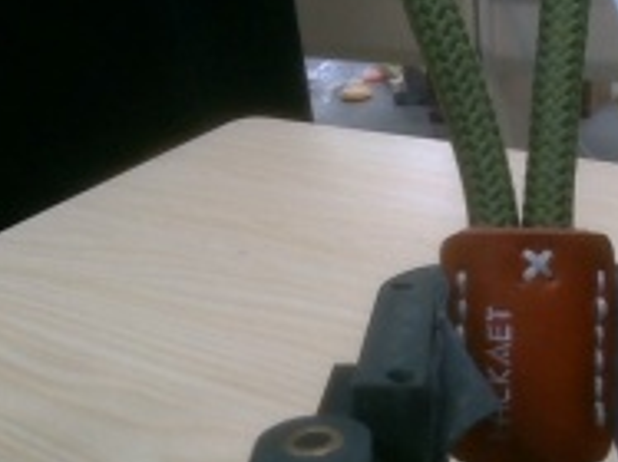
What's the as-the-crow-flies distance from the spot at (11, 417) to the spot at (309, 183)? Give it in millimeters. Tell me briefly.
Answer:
Around 257 millimeters.
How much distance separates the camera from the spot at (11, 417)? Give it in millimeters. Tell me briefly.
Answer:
Looks like 360 millimeters.
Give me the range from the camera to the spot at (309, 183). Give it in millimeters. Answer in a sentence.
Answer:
That's 541 millimeters.
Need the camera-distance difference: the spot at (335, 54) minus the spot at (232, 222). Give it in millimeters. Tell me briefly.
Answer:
by 1523 millimeters
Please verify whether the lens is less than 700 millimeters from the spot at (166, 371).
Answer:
Yes
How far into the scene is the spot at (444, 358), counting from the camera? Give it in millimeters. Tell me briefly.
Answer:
Close to 74 millimeters.
